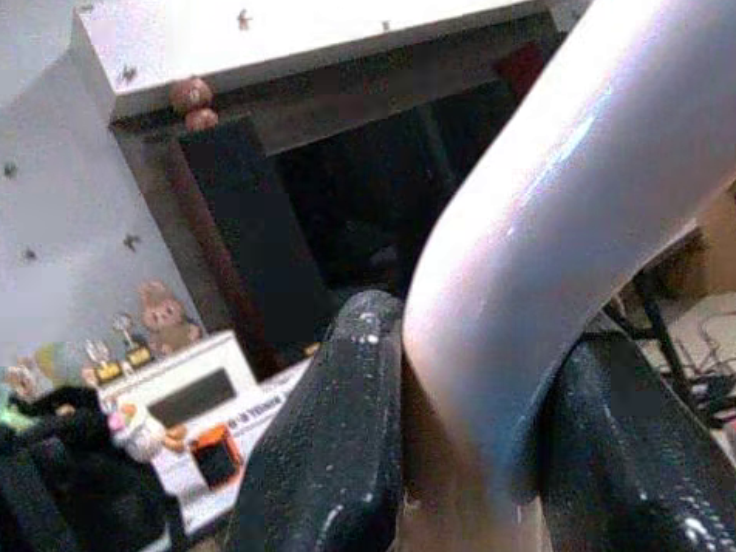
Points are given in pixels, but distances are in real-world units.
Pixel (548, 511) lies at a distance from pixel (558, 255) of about 3.3cm.
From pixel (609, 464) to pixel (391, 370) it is 2.5cm.
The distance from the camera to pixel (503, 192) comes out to 7.0cm.
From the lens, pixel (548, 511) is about 7.8cm away.
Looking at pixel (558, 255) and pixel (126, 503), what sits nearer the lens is pixel (558, 255).
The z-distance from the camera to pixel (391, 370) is 7.1cm.
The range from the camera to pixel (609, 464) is 6.1cm.
